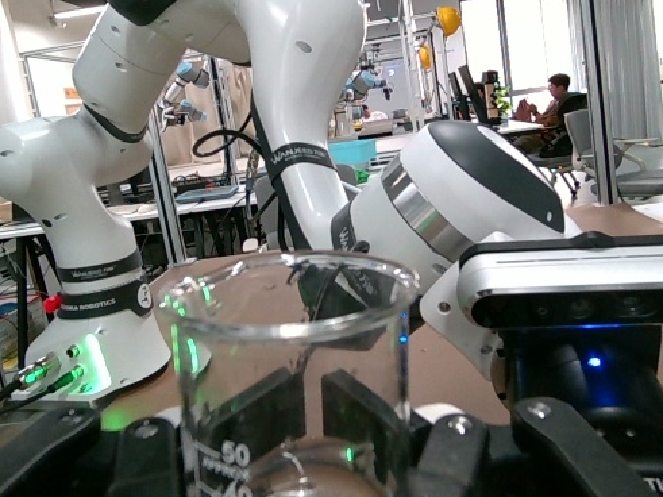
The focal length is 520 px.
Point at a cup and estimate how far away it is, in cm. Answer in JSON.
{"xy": [289, 343], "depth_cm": 9.7}
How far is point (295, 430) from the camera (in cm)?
10.2
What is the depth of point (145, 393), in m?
0.723
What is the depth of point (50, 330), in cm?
74.2
